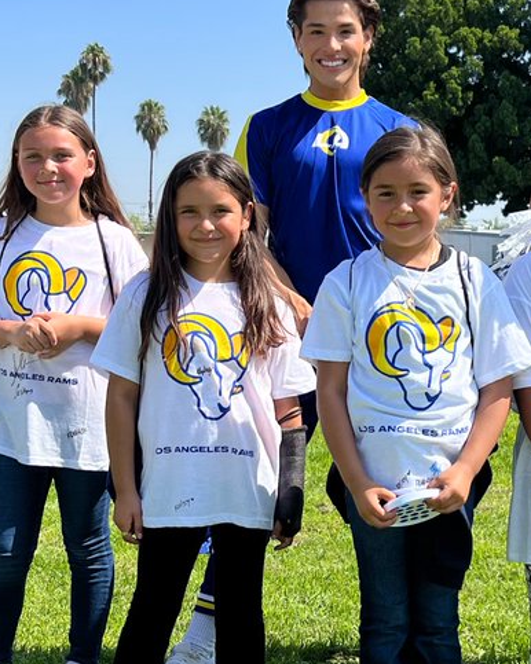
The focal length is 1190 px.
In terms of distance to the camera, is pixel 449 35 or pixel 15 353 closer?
pixel 15 353

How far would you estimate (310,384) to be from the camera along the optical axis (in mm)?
3535

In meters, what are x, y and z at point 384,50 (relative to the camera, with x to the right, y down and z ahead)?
(3.49, -8.13, 35.33)

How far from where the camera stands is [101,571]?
405 cm

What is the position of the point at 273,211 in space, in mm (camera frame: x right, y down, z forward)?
(29, -400, 4043)

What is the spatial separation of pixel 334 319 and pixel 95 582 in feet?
4.56

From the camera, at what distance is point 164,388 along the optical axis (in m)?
3.46

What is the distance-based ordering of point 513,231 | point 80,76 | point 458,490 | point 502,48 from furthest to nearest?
point 80,76
point 502,48
point 513,231
point 458,490

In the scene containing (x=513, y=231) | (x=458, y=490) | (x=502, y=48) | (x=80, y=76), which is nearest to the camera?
(x=458, y=490)

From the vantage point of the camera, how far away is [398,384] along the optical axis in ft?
10.5

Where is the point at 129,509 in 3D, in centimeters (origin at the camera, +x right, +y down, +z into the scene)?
(-39, 51, 345)

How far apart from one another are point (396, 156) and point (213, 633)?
1867 mm

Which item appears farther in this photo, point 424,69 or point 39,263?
point 424,69

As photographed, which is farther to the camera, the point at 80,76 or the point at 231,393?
the point at 80,76

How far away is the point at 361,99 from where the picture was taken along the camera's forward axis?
405cm

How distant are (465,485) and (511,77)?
32.4 metres

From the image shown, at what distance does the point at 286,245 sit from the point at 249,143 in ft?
1.21

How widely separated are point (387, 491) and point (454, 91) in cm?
3228

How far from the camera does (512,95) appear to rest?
1334 inches

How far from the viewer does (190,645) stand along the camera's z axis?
4259mm

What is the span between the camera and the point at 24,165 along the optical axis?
3.96 meters

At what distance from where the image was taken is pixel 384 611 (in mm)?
3255

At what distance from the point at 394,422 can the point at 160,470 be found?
701 millimetres
